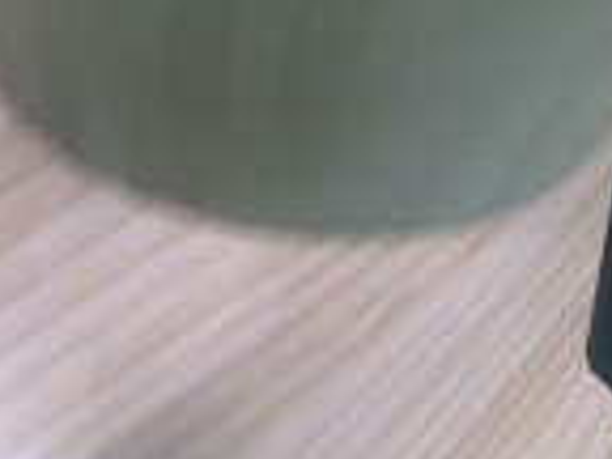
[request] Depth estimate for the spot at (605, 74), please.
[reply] Approximately 15.9 cm.
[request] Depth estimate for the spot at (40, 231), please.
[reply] Approximately 16.9 cm.
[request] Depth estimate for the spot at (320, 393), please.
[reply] Approximately 16.2 cm.
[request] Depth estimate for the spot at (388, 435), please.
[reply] Approximately 16.0 cm.
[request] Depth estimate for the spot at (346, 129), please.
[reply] Approximately 15.0 cm.
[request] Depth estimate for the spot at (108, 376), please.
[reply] Approximately 15.6 cm.
